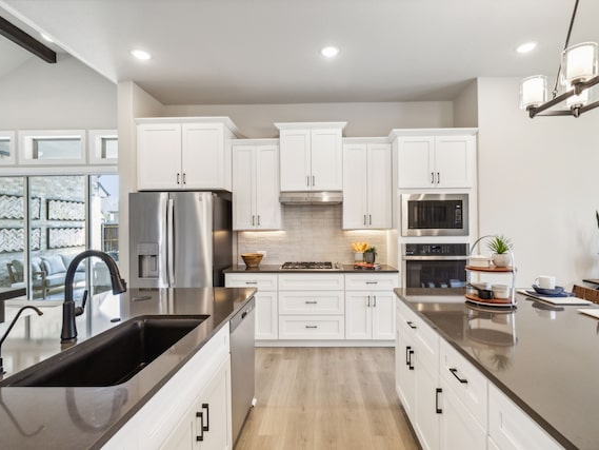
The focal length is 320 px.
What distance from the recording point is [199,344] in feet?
4.12

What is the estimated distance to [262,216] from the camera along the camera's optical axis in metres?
3.95

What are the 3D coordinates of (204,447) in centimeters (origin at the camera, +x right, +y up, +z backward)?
(-39, -93, -136)

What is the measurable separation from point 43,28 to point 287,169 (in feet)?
8.04

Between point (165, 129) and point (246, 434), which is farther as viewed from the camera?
point (165, 129)

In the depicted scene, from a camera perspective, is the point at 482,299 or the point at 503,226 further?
the point at 503,226

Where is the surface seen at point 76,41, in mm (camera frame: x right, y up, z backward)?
(-1953, 1609, -2916)

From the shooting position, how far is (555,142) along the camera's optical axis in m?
3.48

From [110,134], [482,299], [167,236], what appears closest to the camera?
[482,299]

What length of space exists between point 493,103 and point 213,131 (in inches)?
124

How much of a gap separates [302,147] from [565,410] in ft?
11.1

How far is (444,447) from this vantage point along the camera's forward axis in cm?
143

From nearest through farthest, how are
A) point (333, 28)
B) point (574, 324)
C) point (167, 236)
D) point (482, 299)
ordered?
point (574, 324)
point (482, 299)
point (333, 28)
point (167, 236)

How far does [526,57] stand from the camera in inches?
121

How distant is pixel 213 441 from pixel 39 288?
4587 millimetres

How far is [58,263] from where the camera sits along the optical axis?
188 inches

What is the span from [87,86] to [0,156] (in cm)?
157

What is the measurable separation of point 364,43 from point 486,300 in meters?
2.35

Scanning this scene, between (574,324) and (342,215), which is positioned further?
(342,215)

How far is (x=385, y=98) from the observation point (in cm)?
409

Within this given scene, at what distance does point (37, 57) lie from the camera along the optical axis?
4571mm

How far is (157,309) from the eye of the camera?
1.81 meters

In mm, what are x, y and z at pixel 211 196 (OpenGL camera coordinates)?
(-940, 304, -3494)
